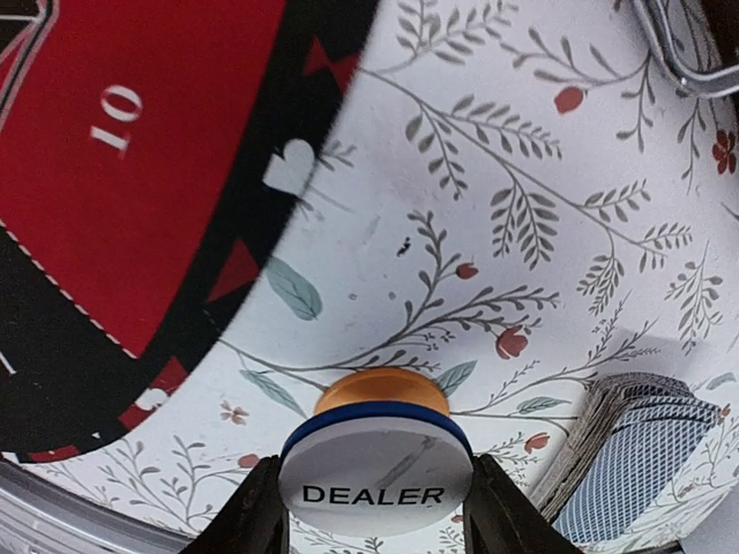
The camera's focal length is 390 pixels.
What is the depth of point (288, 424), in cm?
13.1
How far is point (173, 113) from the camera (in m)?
0.089
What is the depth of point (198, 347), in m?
0.115
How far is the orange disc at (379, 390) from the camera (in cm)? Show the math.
Physical size ≈ 3.9 cm
Opposite edges: (327, 390), (443, 392)
Size in the image = √((443 − 327)² + (392 − 390)²) = 116 px
Distance from the camera = focal length × physical size / size in the image = 390 × 3.9 / 116 = 13.1 cm
